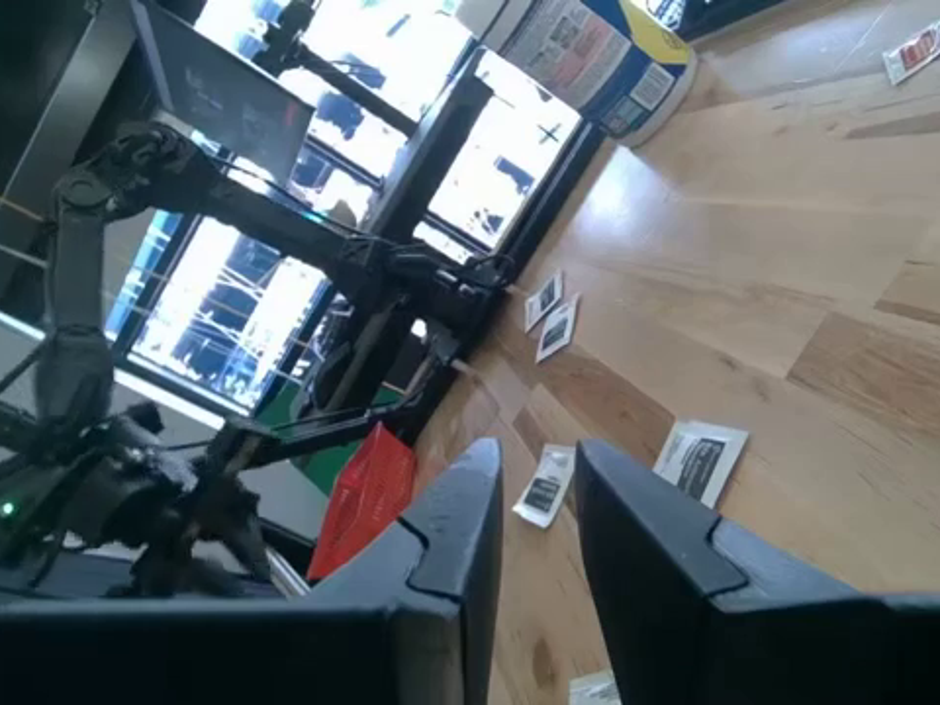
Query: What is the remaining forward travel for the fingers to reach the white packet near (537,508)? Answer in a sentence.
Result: I'd say 27.1 cm.
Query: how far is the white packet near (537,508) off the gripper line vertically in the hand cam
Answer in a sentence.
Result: Nudge it 19.2 cm down.
